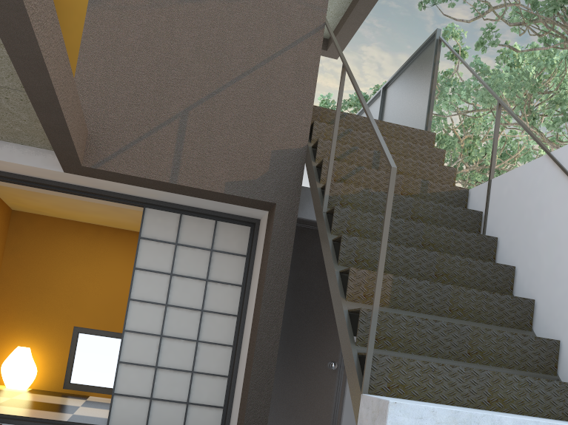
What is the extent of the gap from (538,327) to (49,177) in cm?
374

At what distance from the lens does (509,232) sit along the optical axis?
413cm

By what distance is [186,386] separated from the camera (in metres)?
5.31

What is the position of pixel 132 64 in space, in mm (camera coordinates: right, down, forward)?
(-1095, -1063, 4921)

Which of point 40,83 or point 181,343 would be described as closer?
point 40,83

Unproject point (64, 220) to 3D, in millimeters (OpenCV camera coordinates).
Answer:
(-2650, 104, 7977)

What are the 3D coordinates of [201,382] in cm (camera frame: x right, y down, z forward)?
(-69, 142, 534)

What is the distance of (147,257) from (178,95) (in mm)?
1370

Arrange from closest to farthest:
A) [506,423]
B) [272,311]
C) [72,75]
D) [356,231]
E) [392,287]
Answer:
[506,423] → [392,287] → [72,75] → [356,231] → [272,311]

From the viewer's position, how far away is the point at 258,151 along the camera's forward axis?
5.00 m

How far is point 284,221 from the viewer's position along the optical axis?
4.94 m

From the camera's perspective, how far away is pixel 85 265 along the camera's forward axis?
792 centimetres

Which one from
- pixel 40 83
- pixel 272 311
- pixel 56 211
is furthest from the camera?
pixel 56 211

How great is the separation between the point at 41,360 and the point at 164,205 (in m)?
3.38

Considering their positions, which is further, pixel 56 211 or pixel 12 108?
pixel 56 211

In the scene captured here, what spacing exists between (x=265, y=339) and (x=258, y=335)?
59 millimetres

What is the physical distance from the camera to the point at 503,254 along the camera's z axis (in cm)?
414

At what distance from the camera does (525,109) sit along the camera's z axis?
22.6 feet

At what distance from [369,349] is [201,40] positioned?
3.07 meters

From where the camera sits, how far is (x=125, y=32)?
195 inches

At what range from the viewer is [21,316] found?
7.66 metres

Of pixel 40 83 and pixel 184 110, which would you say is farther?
pixel 184 110

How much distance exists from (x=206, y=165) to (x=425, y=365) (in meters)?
2.54
